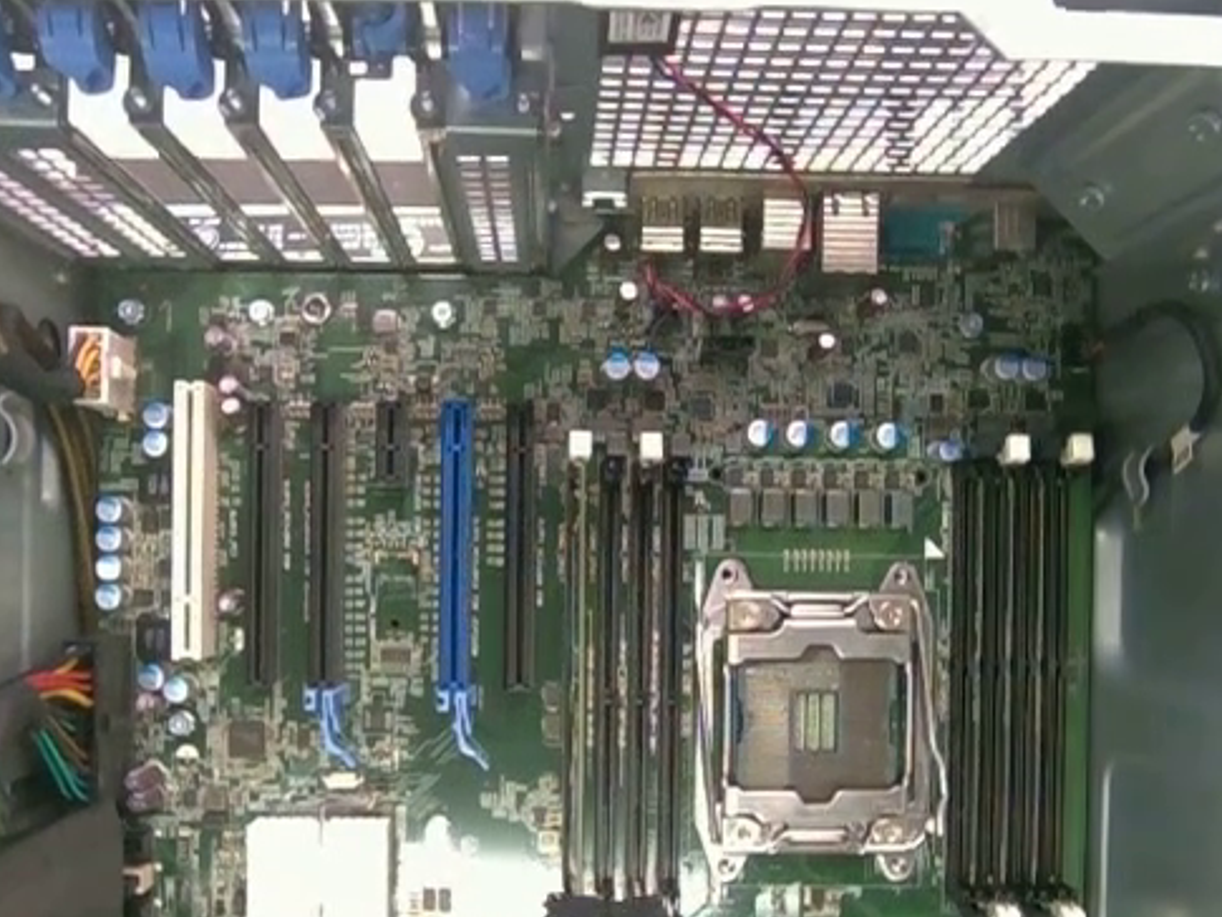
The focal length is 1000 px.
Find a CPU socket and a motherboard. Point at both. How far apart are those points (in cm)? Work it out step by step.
CPU socket: pixel (817, 731), depth ≈ 32.1 cm
Motherboard: pixel (520, 588), depth ≈ 32.1 cm
Difference across the image ≈ 10.7 cm
Depth difference = 32.1 - 32.1 = 0.0 cm
Straight-line distance = √(difference across the image² + depth difference²) = √(10.7² + 0.0²) = 10.7 cm
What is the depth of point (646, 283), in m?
0.322
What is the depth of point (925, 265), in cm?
32.4
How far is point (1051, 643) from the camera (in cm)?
32.2
